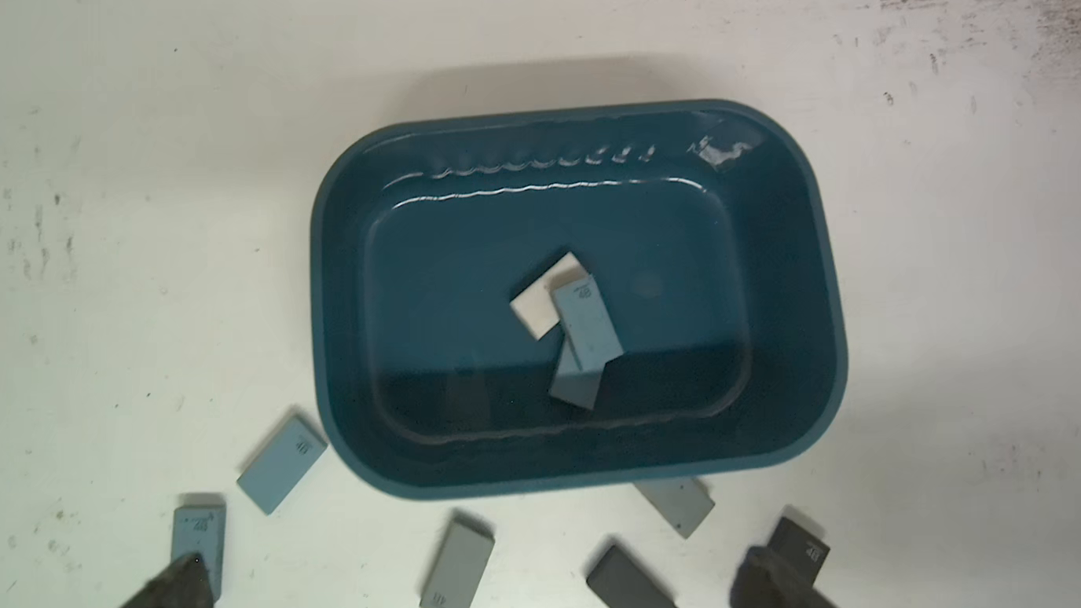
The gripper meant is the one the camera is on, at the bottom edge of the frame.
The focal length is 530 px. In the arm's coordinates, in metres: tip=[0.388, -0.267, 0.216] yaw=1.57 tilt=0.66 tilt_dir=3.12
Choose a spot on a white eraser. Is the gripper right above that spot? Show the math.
White eraser: at (536, 303)
Where the gripper would land: (471, 452)
Gap right in the image ≈ 0.037 m
Gap up in the image ≈ 0.075 m
Image right, in the arm's axes = (cos(yaw), sin(yaw)) = (cos(1.57), sin(1.57)) = (0.001, 1.000)
Image up, in the arm's axes = (-sin(yaw), cos(yaw)) = (-1.000, 0.001)
Move = gap right × image right + gap up × image up = 0.037 × (0.001, 1.000) + 0.075 × (-1.000, 0.001) = (-0.075, 0.037) m
Goal = tip + move = (0.388, -0.267) + (-0.075, 0.037) = (0.313, -0.230) m
Distance to move = √((-0.075)² + 0.037²) = 0.084 m
Lined up (within 0.02 m)? 0.084 ≥ 0.02, so no
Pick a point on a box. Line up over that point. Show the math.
Box: at (338, 303)
Where the gripper would land: (471, 452)
Gap right in the image ≈ -0.065 m
Gap up in the image ≈ 0.070 m
Image right, in the arm's axes = (cos(yaw), sin(yaw)) = (cos(1.57), sin(1.57)) = (0.001, 1.000)
Image up, in the arm's axes = (-sin(yaw), cos(yaw)) = (-1.000, 0.001)
Move = gap right × image right + gap up × image up = -0.065 × (0.001, 1.000) + 0.070 × (-1.000, 0.001) = (-0.070, -0.065) m
Goal = tip + move = (0.388, -0.267) + (-0.070, -0.065) = (0.318, -0.332) m
Distance to move = √((-0.070)² + (-0.065)²) = 0.096 m
Already lined up (within 0.02 m)? 0.096 ≥ 0.02, so no
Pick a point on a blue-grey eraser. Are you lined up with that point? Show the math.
Blue-grey eraser: at (587, 326)
Where the gripper would land: (471, 452)
Gap right in the image ≈ 0.063 m
Gap up in the image ≈ 0.062 m
Image right, in the arm's axes = (cos(yaw), sin(yaw)) = (cos(1.57), sin(1.57)) = (0.001, 1.000)
Image up, in the arm's axes = (-sin(yaw), cos(yaw)) = (-1.000, 0.001)
Move = gap right × image right + gap up × image up = 0.063 × (0.001, 1.000) + 0.062 × (-1.000, 0.001) = (-0.062, 0.063) m
Goal = tip + move = (0.388, -0.267) + (-0.062, 0.063) = (0.326, -0.204) m
Distance to move = √((-0.062)² + 0.063²) = 0.088 m
Lined up (within 0.02 m)? 0.088 ≥ 0.02, so no
